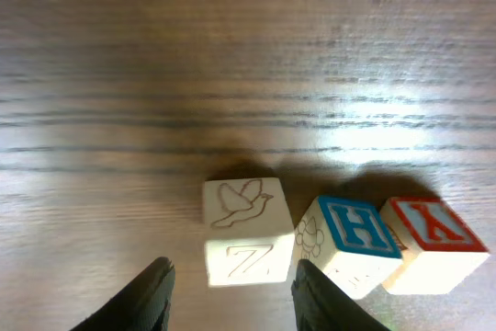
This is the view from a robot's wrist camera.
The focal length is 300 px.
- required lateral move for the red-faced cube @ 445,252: Right
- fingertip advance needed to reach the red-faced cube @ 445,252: 1.5 cm
